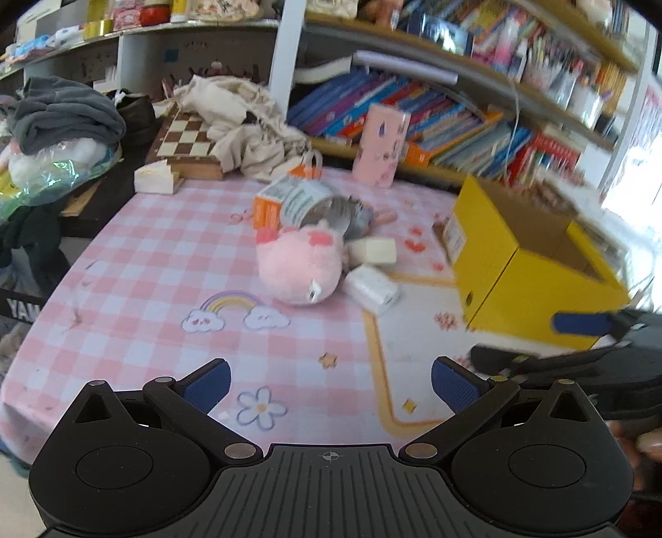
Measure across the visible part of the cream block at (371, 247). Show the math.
Real size ~ 3.4 cm
Edges: (370, 236), (373, 266)
Size in pixels = sqrt((373 - 370)**2 + (266 - 236)**2) = 30 px
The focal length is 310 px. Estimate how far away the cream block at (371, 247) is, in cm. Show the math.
Depth = focal length * real size / size in pixels = 310 * 3.4 / 30 = 35.1 cm
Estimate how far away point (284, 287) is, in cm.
28.6
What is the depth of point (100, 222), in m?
0.362
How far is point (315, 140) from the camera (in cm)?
64.8
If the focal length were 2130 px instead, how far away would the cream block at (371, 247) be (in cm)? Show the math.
Depth = focal length * real size / size in pixels = 2130 * 3.4 / 30 = 241.4 cm
